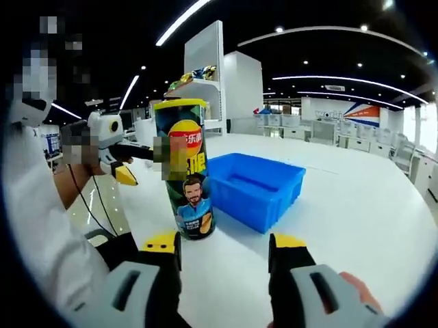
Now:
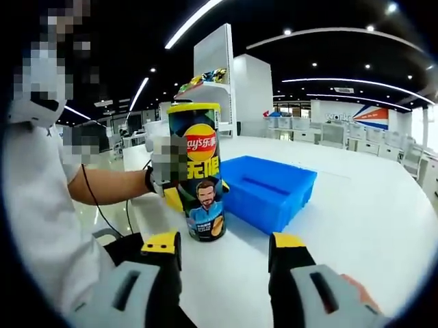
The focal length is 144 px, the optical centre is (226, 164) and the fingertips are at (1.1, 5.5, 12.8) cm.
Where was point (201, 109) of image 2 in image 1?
[187, 105]
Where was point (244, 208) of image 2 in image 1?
[233, 205]
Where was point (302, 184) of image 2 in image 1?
[291, 180]
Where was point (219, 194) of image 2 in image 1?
[206, 191]
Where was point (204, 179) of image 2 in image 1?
[191, 176]
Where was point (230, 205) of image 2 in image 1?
[219, 202]
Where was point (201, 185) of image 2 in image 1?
[188, 182]
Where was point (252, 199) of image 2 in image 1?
[240, 196]
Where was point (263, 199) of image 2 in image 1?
[251, 195]
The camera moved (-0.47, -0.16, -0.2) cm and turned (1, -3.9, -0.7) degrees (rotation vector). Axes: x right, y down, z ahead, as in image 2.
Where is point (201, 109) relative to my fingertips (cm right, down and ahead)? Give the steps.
Same point in image 1: (187, 105)
Lens distortion: small
With the camera's turn undone = (187, 105) rotated by (-1, 3.9, 0.7) degrees = (198, 108)
Disparity in x = 198 - 201 = -3 px, too small to triangulate
Depth by eye: about 15.2 cm
Right of the camera: about -2.8 cm
Down from the camera: about -6.2 cm
From the fingertips = (right, down, depth) - fingertips = (-2.8, -6.2, 15.2) - (1.1, 5.5, 12.8) = (-3.9, -11.7, 2.4) cm
Would the fingertips close on that exact spot? no
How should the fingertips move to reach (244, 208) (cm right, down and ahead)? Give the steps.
Same point in image 1: (233, 205)
Lens distortion: small
With the camera's turn undone = (233, 205) rotated by (-1, 3.9, 0.7) degrees = (242, 208)
Disparity in x = 242 - 244 = -2 px, too small to triangulate
Depth by eye: about 25.1 cm
Right of the camera: about 3.3 cm
Down from the camera: about 8.0 cm
From the fingertips = (right, down, depth) - fingertips = (3.3, 8.0, 25.1) - (1.1, 5.5, 12.8) = (2.2, 2.5, 12.3) cm
Would the fingertips close on that exact spot? no
